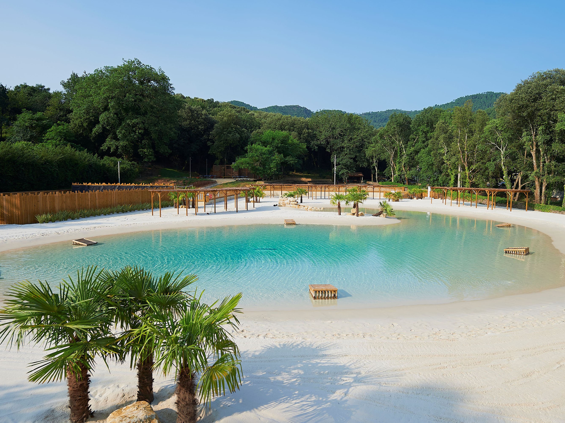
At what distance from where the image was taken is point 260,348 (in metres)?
6.94

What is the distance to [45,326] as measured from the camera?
4126 mm

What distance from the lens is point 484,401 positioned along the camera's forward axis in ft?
16.5

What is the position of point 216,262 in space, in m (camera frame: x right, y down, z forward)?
(-2.67, 2.08, 14.81)

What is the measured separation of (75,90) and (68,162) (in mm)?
28032

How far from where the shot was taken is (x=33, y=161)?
3040 centimetres

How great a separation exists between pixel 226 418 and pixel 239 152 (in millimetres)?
62921

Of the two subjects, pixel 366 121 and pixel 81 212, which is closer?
pixel 81 212

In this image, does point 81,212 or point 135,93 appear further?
point 135,93

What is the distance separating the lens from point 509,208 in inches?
1344

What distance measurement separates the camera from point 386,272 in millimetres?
13306

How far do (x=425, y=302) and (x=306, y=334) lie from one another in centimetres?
433

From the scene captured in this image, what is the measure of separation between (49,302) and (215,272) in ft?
29.9

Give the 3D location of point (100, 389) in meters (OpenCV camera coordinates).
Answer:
(-2.62, 2.58, 5.28)

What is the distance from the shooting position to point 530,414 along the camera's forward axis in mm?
4727

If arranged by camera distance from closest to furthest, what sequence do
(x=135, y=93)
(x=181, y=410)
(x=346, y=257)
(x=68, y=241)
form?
(x=181, y=410), (x=346, y=257), (x=68, y=241), (x=135, y=93)

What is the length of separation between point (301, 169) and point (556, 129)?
50.7 m

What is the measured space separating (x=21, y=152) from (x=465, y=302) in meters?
33.3

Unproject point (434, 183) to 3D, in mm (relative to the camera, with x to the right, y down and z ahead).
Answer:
(23288, -4214, 53791)

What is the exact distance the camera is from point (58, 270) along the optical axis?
1322 cm

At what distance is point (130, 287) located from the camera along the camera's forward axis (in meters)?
4.77

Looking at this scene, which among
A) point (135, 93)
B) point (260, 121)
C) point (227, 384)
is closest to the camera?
point (227, 384)

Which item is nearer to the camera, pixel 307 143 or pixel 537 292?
pixel 537 292
